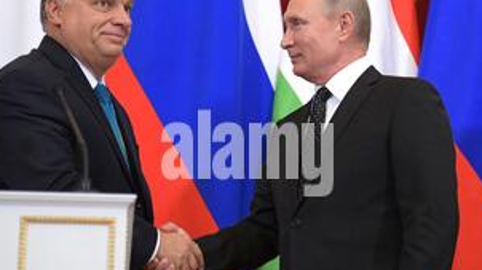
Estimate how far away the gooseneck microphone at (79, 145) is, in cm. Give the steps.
Edge pixels: (63, 90), (83, 192)
True size across the view ≈ 23.8 cm
Apparent size = √((83 − 63)² + (192 − 90)²) = 104 px
Focal length ≈ 990 px
Depth = focal length × true size / apparent size = 990 × 23.8 / 104 = 226.6 cm
